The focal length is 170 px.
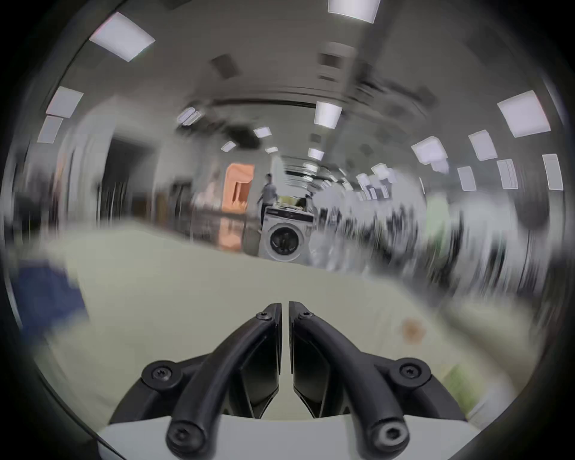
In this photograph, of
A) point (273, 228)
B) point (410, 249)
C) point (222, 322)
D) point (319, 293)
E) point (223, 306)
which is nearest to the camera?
point (222, 322)

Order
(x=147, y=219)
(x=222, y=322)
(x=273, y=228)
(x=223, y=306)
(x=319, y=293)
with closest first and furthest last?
(x=222, y=322), (x=223, y=306), (x=319, y=293), (x=273, y=228), (x=147, y=219)

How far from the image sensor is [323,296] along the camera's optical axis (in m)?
0.653

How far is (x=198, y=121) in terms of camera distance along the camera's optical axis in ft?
16.082

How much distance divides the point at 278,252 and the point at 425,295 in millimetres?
3099

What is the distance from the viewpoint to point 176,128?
4.332 meters

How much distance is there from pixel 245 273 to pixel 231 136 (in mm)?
6100

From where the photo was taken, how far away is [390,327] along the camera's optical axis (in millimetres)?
496

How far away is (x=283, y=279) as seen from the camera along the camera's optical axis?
72.9 centimetres

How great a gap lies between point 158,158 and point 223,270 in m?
5.799

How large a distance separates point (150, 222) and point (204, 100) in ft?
15.917

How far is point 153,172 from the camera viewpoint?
4256mm

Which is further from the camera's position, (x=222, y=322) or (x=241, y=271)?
(x=241, y=271)

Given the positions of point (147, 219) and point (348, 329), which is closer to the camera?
point (348, 329)

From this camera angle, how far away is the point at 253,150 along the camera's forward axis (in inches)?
208.03

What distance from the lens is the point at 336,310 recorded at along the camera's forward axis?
1.851ft

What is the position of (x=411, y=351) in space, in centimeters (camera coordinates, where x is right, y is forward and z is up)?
(40.1, 36.2, -39.5)

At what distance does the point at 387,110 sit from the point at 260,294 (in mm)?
3974

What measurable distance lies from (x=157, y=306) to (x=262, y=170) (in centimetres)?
557.4

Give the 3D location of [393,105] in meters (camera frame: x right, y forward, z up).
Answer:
(2.047, 2.292, 2.435)

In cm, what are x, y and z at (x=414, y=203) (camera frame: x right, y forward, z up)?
(473.1, 518.4, 99.9)

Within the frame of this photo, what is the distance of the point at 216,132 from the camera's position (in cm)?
517.1

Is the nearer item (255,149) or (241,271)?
(241,271)
